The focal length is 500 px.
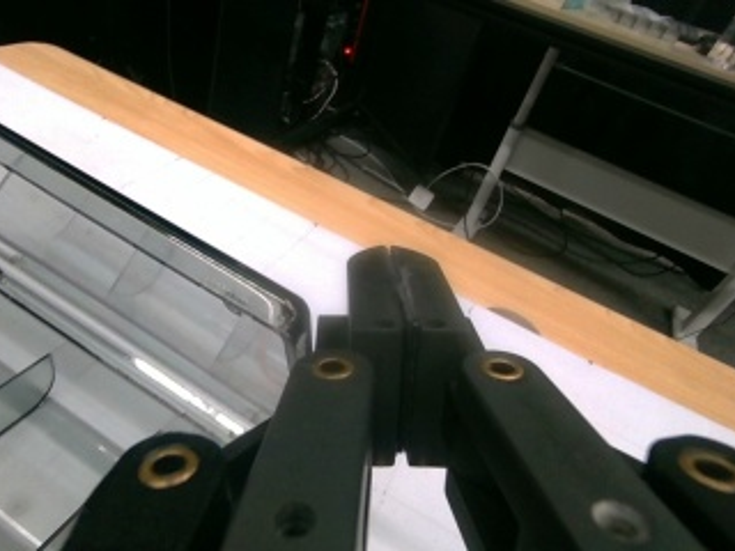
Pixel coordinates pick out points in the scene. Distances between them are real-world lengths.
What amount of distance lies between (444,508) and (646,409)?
0.153 metres

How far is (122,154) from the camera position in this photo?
35.5cm

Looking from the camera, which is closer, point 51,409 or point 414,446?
point 414,446

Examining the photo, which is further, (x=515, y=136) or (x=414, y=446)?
(x=515, y=136)

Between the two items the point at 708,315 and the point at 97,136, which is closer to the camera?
the point at 97,136

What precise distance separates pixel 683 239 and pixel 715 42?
60.4 centimetres

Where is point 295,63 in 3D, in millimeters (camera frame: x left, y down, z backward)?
(236, -692, -1613)

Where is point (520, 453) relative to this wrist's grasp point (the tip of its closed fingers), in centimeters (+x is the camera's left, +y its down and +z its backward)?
(-1.3, 1.3, 5.7)

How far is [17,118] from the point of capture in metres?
0.356

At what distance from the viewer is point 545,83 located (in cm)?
139.8

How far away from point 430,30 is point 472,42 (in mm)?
188

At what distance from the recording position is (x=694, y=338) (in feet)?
4.927

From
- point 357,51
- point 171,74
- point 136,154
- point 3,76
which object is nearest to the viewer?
point 136,154

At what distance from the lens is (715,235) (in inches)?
55.72

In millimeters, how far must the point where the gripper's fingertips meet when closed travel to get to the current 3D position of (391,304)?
22

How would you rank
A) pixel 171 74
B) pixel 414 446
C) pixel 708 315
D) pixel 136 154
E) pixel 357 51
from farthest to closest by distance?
pixel 357 51 → pixel 708 315 → pixel 171 74 → pixel 136 154 → pixel 414 446

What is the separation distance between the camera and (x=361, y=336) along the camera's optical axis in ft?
0.267

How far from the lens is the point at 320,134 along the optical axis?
1877 mm

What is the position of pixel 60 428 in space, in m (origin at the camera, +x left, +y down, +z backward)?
(0.125, 0.062, -0.198)

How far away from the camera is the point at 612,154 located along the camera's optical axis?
1433 mm

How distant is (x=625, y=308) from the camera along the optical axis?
5.231 ft

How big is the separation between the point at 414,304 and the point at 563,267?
171.7cm

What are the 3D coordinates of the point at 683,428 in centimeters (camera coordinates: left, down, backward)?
(-18.1, 8.8, -29.2)

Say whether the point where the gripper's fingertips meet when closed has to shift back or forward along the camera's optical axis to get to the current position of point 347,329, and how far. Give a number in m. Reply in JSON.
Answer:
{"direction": "back", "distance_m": 0.026}

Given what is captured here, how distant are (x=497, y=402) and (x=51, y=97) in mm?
453

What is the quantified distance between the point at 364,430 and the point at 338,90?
1929 mm

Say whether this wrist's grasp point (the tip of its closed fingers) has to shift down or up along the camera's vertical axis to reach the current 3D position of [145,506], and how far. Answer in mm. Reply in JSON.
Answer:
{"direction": "down", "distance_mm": 17}
